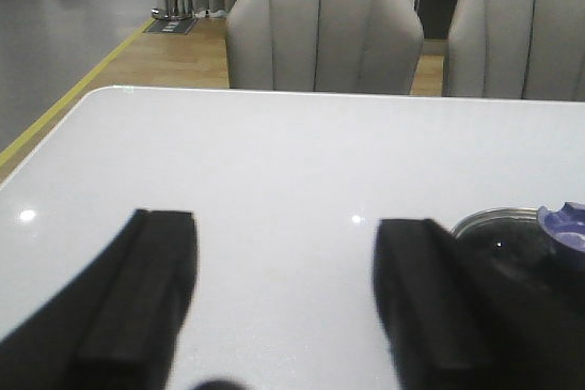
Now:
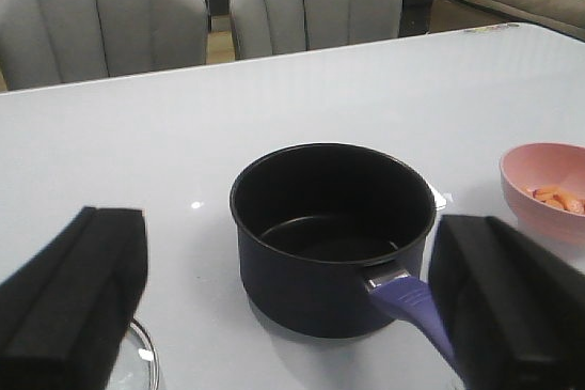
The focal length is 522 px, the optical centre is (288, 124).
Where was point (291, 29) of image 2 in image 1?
[510, 69]
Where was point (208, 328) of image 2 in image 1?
[395, 387]
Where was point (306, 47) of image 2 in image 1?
[523, 92]
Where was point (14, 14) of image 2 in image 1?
[249, 18]
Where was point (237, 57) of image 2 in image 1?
[445, 89]
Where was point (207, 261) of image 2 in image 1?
hidden
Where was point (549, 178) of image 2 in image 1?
out of view
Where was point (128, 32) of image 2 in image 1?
[341, 48]
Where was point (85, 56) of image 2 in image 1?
[299, 64]
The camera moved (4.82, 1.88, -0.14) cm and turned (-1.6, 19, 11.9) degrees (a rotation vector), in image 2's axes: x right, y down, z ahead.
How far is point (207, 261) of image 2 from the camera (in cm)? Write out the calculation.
Same point in image 1: hidden, so can't triangulate
Depth ~ 48.9 cm
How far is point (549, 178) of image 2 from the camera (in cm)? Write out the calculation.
Same point in image 1: out of view, so can't triangulate
Depth ~ 56.6 cm
